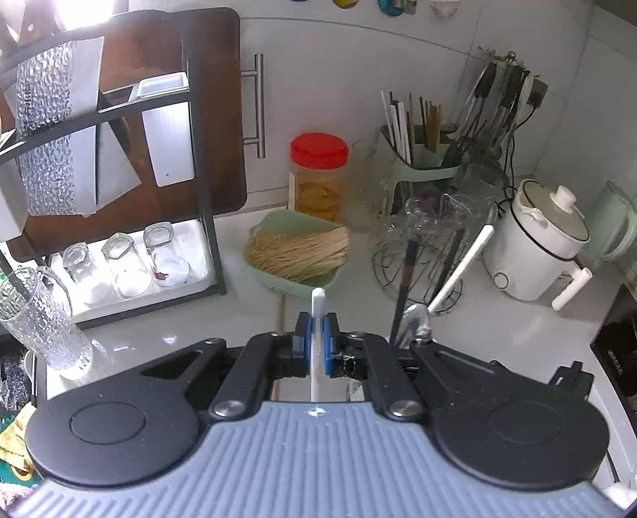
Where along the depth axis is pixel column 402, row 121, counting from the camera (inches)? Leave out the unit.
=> 16.6
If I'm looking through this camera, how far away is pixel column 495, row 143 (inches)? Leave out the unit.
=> 21.7
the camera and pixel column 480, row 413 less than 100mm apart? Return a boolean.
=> true
